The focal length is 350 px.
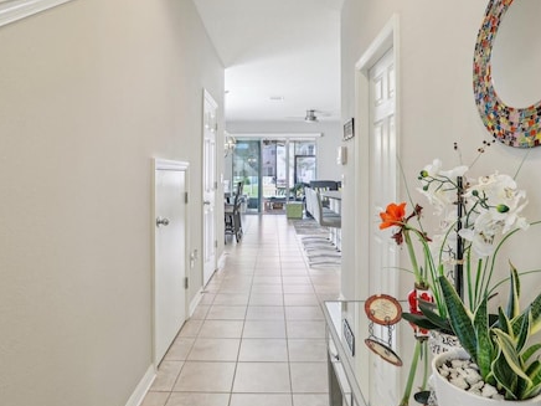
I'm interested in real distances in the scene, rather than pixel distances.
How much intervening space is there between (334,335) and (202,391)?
45.2 inches

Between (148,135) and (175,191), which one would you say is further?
(175,191)

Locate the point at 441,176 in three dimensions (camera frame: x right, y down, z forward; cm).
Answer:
(42, -7, 87)

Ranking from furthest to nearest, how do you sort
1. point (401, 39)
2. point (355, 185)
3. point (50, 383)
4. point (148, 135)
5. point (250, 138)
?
point (250, 138) > point (355, 185) > point (148, 135) > point (401, 39) > point (50, 383)

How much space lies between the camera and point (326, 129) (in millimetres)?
10722

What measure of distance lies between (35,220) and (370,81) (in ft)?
7.31

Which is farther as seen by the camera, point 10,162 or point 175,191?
point 175,191

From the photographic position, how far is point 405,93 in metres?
1.59

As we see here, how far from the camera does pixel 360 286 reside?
2559 millimetres

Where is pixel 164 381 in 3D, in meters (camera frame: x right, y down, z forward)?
(-0.65, 1.08, 2.21)

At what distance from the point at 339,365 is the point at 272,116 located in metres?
8.63

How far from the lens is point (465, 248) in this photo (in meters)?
0.83

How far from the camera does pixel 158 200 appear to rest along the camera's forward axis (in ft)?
7.31

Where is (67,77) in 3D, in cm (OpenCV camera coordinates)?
(-72, -45, 122)

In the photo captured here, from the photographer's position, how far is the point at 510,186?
0.69 meters

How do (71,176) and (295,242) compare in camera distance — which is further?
(295,242)

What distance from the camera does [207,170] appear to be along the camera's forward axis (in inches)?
162

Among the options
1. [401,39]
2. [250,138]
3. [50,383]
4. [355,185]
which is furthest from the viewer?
[250,138]

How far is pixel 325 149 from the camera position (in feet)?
35.5

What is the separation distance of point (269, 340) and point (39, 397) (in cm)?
184

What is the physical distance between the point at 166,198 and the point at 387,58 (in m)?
1.68

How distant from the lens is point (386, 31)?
5.98 ft

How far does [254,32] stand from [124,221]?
9.67ft
